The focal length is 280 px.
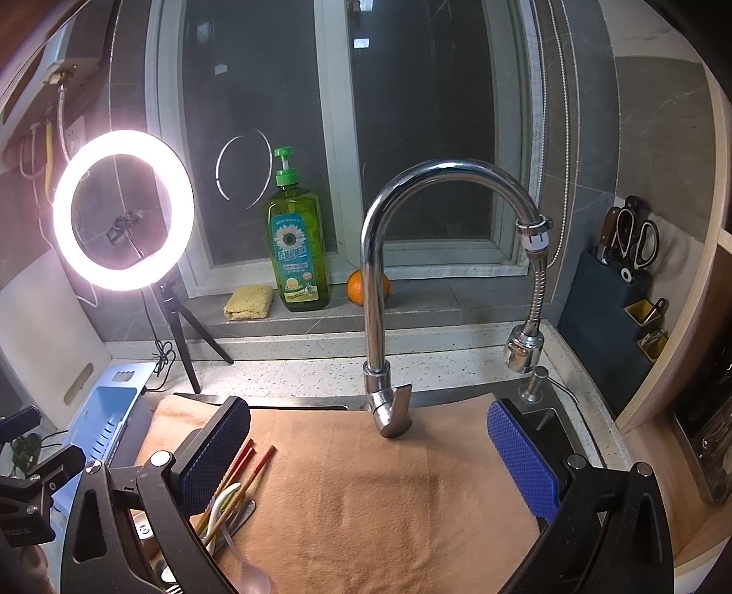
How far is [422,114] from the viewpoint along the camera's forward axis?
0.434 metres

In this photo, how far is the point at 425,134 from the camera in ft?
1.507

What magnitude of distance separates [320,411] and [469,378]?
0.828 ft

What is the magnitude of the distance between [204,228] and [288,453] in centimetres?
48.9

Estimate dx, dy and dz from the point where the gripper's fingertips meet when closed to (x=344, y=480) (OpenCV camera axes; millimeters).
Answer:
(-27, 149, 152)

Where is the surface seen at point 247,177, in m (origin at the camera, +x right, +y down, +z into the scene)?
(-0.236, -0.273, 0.471)

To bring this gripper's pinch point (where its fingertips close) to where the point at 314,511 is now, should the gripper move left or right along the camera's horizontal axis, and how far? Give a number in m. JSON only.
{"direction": "left", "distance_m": 0.058}

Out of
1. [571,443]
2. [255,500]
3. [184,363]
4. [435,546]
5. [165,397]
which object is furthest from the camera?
[184,363]

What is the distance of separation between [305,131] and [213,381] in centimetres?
50.3

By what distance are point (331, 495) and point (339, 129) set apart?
1.840ft

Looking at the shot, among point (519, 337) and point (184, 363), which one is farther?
point (184, 363)

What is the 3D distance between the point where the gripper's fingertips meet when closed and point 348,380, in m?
0.352

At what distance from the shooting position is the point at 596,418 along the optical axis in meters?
0.315

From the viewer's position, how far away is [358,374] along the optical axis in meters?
0.484

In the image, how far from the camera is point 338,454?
1.020 feet

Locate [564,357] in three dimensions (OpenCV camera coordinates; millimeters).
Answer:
(359, 74, 421)

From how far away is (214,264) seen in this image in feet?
1.867

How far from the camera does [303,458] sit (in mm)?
307

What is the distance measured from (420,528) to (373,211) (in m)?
0.316

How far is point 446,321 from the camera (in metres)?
0.497

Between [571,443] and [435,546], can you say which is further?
[571,443]

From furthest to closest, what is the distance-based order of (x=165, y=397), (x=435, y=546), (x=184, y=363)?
1. (x=184, y=363)
2. (x=165, y=397)
3. (x=435, y=546)

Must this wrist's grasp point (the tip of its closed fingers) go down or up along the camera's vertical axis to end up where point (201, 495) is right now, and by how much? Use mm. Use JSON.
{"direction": "down", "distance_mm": 20}

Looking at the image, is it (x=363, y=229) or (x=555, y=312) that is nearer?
(x=363, y=229)

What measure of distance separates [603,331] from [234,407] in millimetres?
521

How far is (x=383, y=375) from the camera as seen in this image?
34.7 cm

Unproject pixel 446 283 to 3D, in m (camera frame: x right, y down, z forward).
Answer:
(0.156, -0.066, 0.544)
